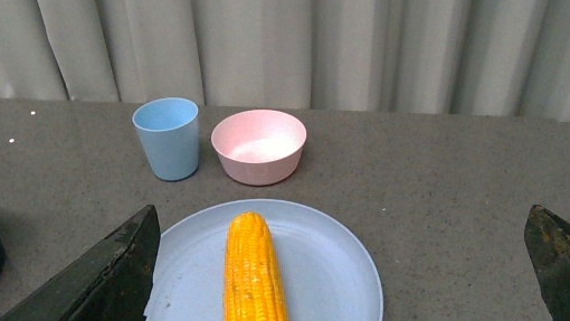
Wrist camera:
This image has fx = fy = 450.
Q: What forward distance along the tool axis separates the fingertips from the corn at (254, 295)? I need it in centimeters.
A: 16
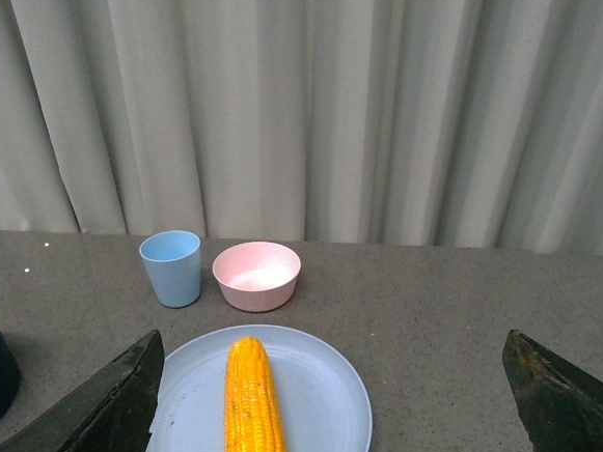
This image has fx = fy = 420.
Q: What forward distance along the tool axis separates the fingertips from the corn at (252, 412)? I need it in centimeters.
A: 16
